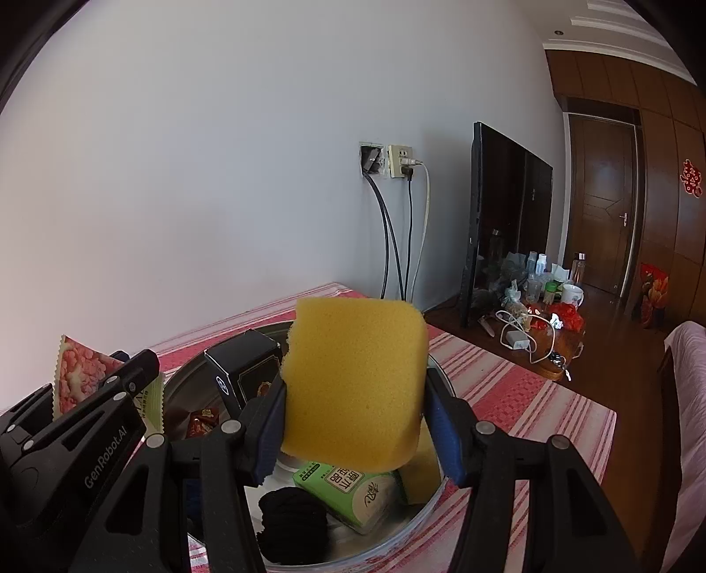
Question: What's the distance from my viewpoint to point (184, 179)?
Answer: Somewhere near 34.2 centimetres.

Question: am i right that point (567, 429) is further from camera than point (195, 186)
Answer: Nope.

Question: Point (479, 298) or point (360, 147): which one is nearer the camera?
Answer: Going with point (360, 147).

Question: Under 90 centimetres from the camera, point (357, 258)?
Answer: Yep.

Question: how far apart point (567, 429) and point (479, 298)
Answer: My estimate is 54.4 centimetres.

